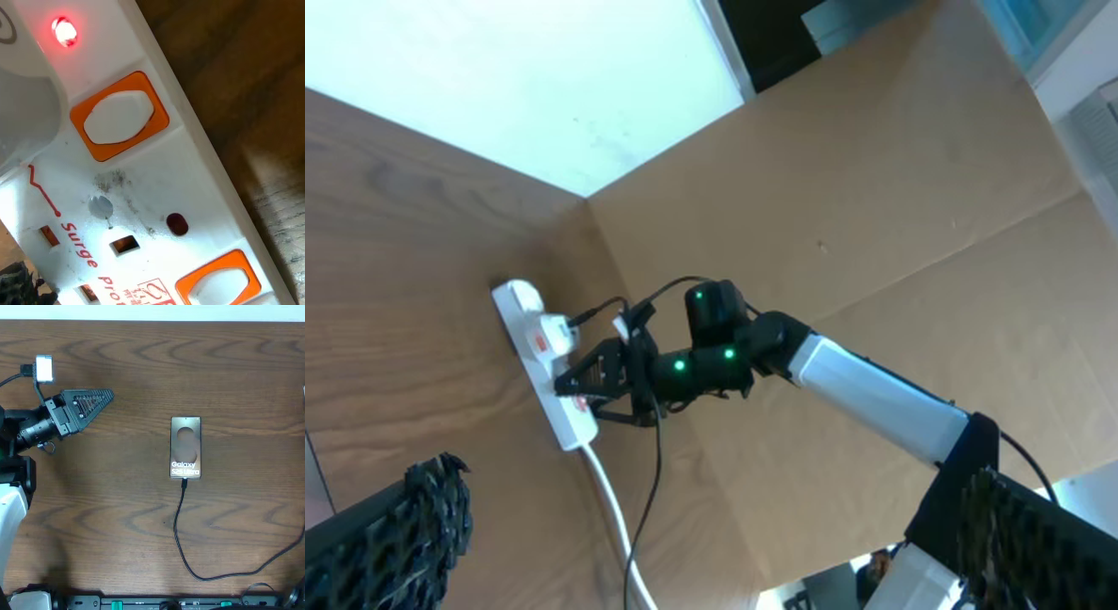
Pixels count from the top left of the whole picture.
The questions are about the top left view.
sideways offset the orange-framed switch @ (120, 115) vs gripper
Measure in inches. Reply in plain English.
0.5 inches to the left, roughly.
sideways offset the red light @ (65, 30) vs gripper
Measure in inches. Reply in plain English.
1.0 inches to the left, roughly.
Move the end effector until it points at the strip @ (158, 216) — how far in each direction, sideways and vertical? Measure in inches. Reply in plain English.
The offset is 0.2 inches to the left and 1.1 inches up.
